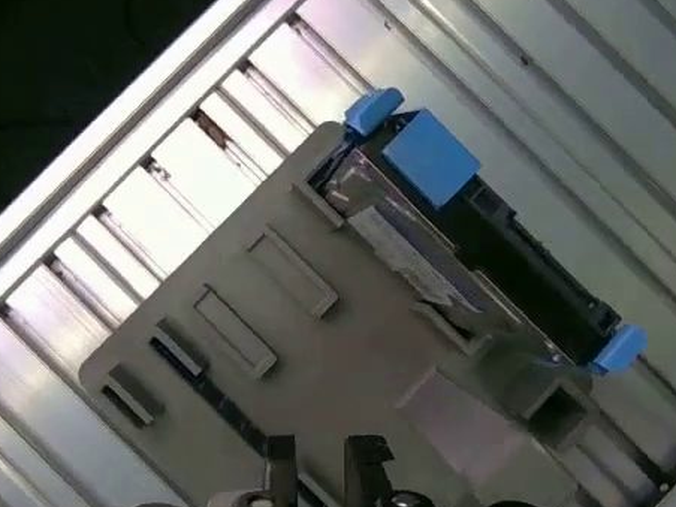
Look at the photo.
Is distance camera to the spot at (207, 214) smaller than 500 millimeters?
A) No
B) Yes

B)

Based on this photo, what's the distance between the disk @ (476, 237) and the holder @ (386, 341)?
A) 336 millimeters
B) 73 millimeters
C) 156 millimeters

C)

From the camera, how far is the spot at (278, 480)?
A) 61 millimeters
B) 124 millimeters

B)

